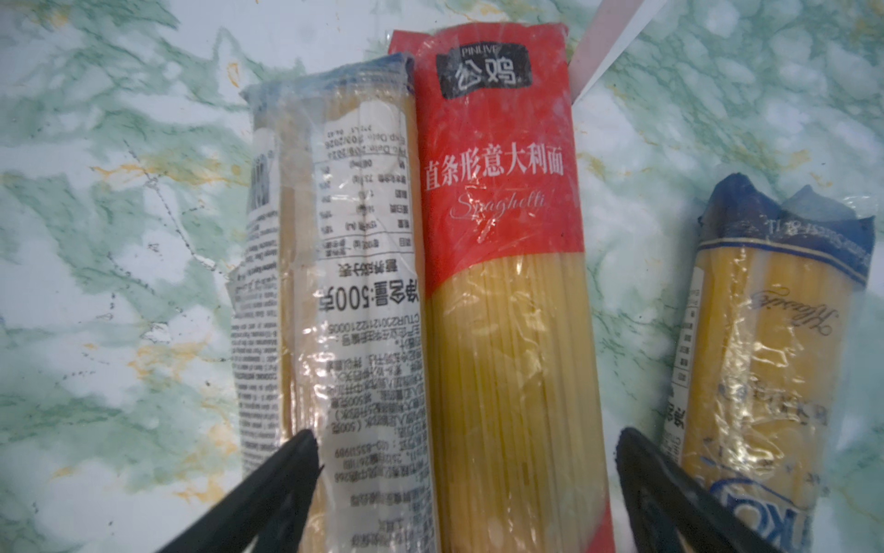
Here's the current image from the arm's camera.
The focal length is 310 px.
> My hand camera: how far up or down to the spaghetti bag @ (511, 355) from my aim (cm)?
You need 0.7 cm up.
> How far does the TCP still need to travel forward to reach the level of the spaghetti bag @ (511, 355) (cm)?
Roughly 3.0 cm ahead of the tips.
> Does the spaghetti bag @ (511, 355) lie on the left-hand or right-hand side of the gripper?
Going by the photo, right.
